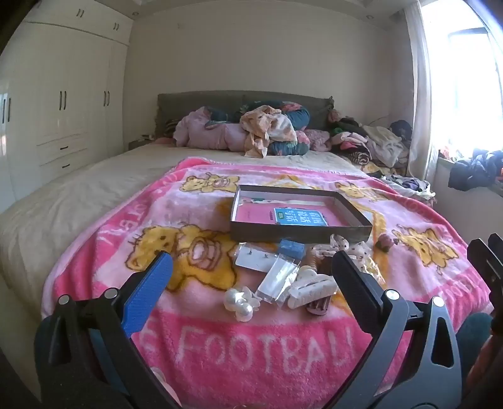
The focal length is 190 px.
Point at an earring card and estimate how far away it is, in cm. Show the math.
Pixel: (254, 259)
Endpoints: (236, 253), (273, 263)
Apparent size = √((273 − 236)² + (263 − 253)²) = 38 px
Actual size ≈ 6.2 cm
Distance = focal length × actual size ÷ apparent size = 190 × 6.2 ÷ 38 = 31.0 cm
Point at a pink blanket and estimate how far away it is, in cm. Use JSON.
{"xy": [219, 339], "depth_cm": 18.3}
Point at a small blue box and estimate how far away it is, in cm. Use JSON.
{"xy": [291, 249], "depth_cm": 30.6}
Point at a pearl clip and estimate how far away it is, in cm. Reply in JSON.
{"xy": [238, 303], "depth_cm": 20.7}
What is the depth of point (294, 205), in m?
0.524
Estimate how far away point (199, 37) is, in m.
1.844
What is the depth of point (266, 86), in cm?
210.1
